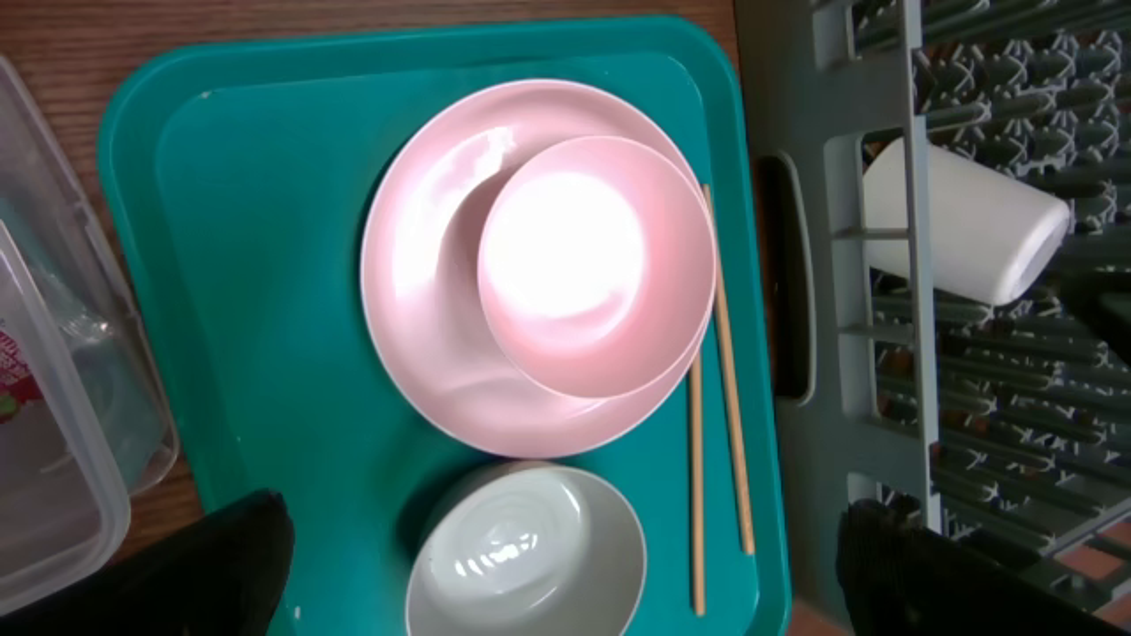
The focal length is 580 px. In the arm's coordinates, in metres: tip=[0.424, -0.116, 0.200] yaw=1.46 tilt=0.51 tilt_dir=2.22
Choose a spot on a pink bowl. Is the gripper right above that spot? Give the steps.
Pink bowl: pixel (598, 235)
Spot straight below the gripper: (414, 349)
Error right in the picture ≈ 0.096 m
Error up in the picture ≈ 0.054 m
Picture right, in the arm's axes = (cos(yaw), sin(yaw)) = (cos(1.46), sin(1.46)) = (0.111, 0.994)
Picture up, in the arm's axes = (-sin(yaw), cos(yaw)) = (-0.994, 0.111)
Move = error right × picture right + error up × picture up = 0.096 × (0.111, 0.994) + 0.054 × (-0.994, 0.111) = (-0.043, 0.101) m
Target = tip + move = (0.424, -0.116) + (-0.043, 0.101) = (0.381, -0.015) m
Distance to move = √((-0.043)² + 0.101²) = 0.110 m
Lined up (within 0.02 m)? 0.110 ≥ 0.02, so no
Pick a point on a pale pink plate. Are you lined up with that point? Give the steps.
Pale pink plate: pixel (456, 378)
Spot straight below the gripper: (414, 349)
Error right in the picture ≈ 0.021 m
Error up in the picture ≈ -0.017 m
Picture right, in the arm's axes = (cos(yaw), sin(yaw)) = (cos(1.46), sin(1.46)) = (0.111, 0.994)
Picture up, in the arm's axes = (-sin(yaw), cos(yaw)) = (-0.994, 0.111)
Move = error right × picture right + error up × picture up = 0.021 × (0.111, 0.994) + (-0.017) × (-0.994, 0.111) = (0.019, 0.019) m
Target = tip + move = (0.424, -0.116) + (0.019, 0.019) = (0.443, -0.097) m
Distance to move = √(0.019² + 0.019²) = 0.027 m
Lined up (within 0.02 m)? 0.027 ≥ 0.02, so no
